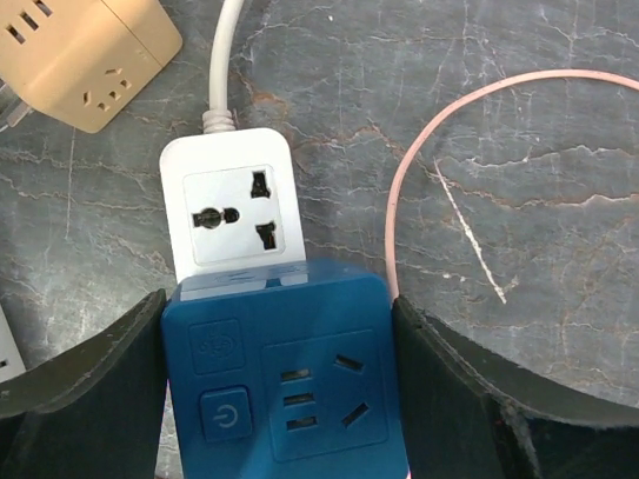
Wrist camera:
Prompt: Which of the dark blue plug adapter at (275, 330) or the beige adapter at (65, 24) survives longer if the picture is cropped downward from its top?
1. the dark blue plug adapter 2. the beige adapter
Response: 1. the dark blue plug adapter

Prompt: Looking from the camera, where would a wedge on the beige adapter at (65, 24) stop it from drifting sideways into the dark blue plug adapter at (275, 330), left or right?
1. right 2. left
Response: 1. right

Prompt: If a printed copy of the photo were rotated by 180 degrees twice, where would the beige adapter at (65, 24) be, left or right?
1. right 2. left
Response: 2. left

